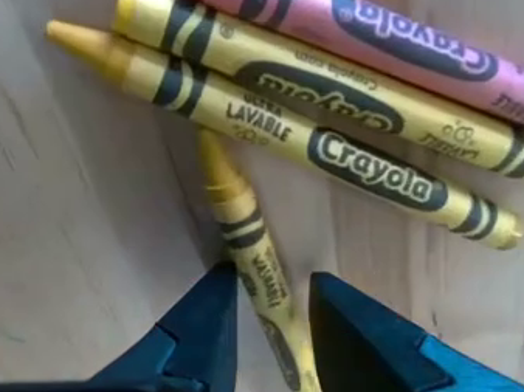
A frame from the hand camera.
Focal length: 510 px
1. Imagine a barrier running down the left edge of the frame. Which would be nearer to it sideways, the pink crayon @ (428, 51) or the shorter yellow crayon @ (255, 253)?
The shorter yellow crayon
2. Suppose the pink crayon @ (428, 51) and the shorter yellow crayon @ (255, 253) swapped spots. In the image, which side of the shorter yellow crayon @ (255, 253) would the pink crayon @ (428, 51) then be on: left or right?
Left
3. Reading the picture upward from its lower edge, which comes last, the shorter yellow crayon @ (255, 253) or the pink crayon @ (428, 51)?
The pink crayon
4. Suppose the image is a map with north at the bottom. Is the shorter yellow crayon @ (255, 253) north of the pink crayon @ (428, 51)?
Yes
